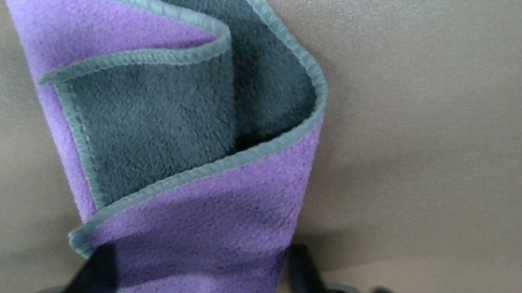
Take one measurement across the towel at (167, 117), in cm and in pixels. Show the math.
Real span ~ 10.7 cm
Edges: (58, 149), (321, 74)
Span in the image = sqrt((321 - 58)**2 + (149 - 74)**2) = 273 px
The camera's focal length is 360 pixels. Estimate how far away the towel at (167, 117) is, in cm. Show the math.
Depth = focal length * real span / span in the image = 360 * 10.7 / 273 = 14.1 cm
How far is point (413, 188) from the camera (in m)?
0.142
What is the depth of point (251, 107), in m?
0.134
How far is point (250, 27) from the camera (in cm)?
13.0
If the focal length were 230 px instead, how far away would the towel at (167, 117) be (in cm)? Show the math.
Depth = focal length * real span / span in the image = 230 * 10.7 / 273 = 9.0 cm
